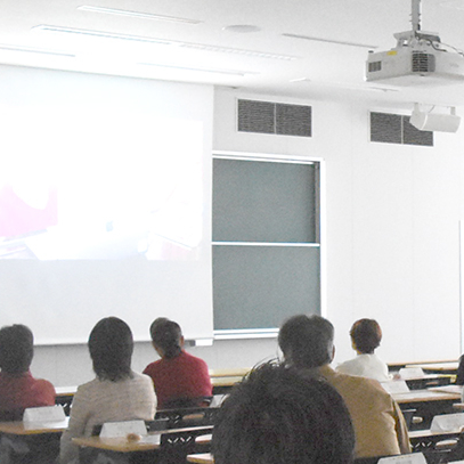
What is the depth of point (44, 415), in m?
4.742
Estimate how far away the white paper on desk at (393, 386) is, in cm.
614.1
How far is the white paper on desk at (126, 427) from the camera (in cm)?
430.5
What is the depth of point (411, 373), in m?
7.242
